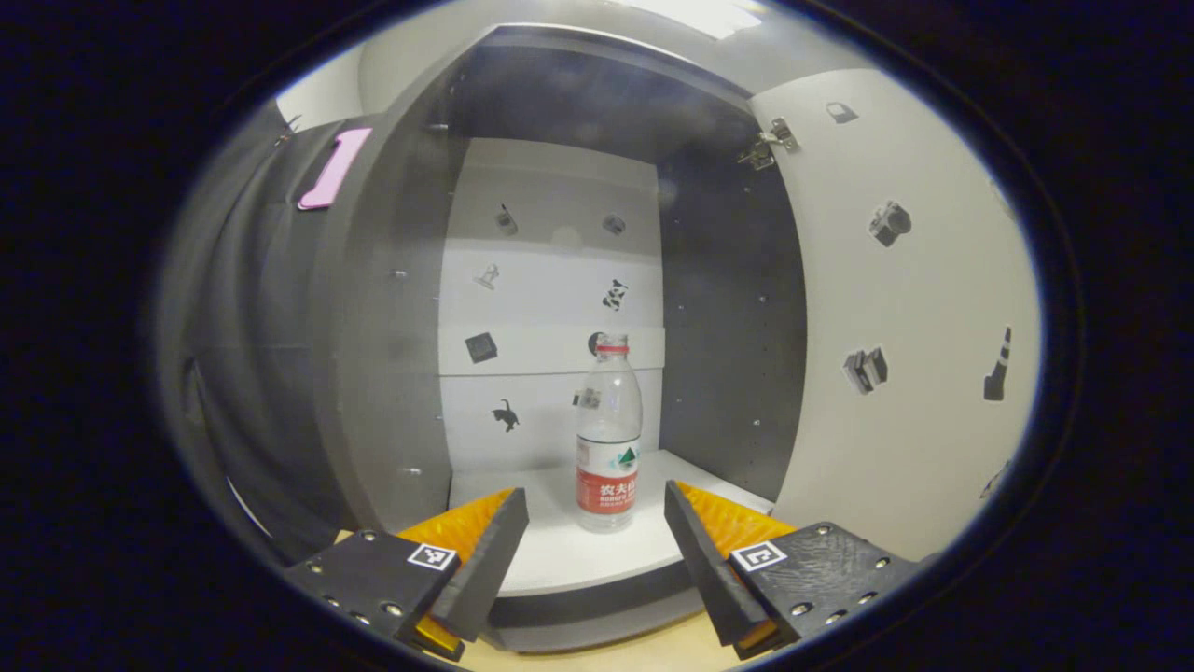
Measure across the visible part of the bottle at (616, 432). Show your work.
Actual size ≈ 5.7 cm
Endpoints: (578, 432), (640, 433)
Apparent size = √((640 − 578)² + (433 − 432)²) = 62 px
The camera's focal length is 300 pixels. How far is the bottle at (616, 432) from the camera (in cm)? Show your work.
Distance from the camera = focal length × actual size ÷ apparent size = 300 × 5.7 ÷ 62 = 27.6 cm
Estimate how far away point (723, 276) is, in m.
0.37
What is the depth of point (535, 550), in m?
0.22
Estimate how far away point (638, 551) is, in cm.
22.3
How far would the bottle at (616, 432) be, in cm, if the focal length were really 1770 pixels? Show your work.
Distance from the camera = focal length × actual size ÷ apparent size = 1770 × 5.7 ÷ 62 = 162.7 cm
